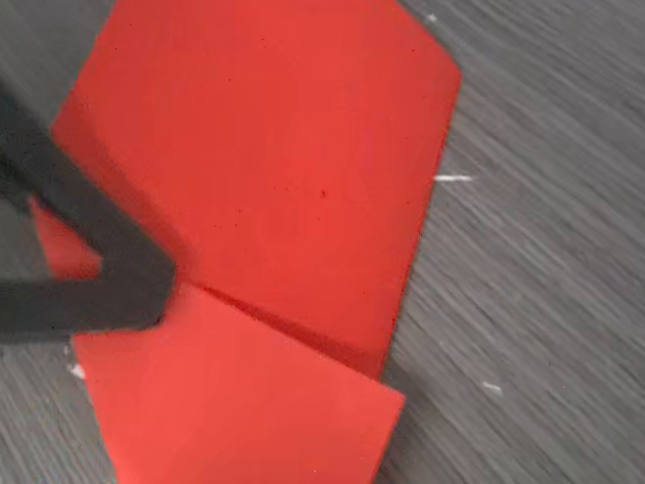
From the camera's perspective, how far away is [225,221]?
169 millimetres

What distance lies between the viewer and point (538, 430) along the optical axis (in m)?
0.166

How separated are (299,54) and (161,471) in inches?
4.46

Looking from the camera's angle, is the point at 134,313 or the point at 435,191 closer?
the point at 134,313

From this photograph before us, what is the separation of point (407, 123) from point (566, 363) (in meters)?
0.076

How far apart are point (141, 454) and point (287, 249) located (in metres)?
0.062

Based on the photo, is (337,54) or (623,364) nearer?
(623,364)

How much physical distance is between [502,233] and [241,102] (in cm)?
7.9

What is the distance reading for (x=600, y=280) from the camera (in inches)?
7.16

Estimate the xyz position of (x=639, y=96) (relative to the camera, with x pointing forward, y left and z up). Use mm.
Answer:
(206, -88, 37)

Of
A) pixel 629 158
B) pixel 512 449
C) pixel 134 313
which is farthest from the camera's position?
pixel 629 158

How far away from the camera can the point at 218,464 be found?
0.144m

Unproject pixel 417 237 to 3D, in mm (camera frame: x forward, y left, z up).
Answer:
(191, -25, 0)

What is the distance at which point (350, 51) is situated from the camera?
20.1cm

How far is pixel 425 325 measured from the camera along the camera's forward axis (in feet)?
0.590

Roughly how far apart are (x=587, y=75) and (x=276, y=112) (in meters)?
0.095

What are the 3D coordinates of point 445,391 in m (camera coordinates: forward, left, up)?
(0.172, -0.030, -0.036)

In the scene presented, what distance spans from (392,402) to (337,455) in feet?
0.055

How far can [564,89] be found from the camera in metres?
0.210

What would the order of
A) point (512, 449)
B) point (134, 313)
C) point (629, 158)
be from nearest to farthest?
point (134, 313)
point (512, 449)
point (629, 158)

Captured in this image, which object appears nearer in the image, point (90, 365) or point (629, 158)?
point (90, 365)

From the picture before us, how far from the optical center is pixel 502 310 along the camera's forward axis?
18.0cm

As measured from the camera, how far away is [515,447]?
16.4 centimetres
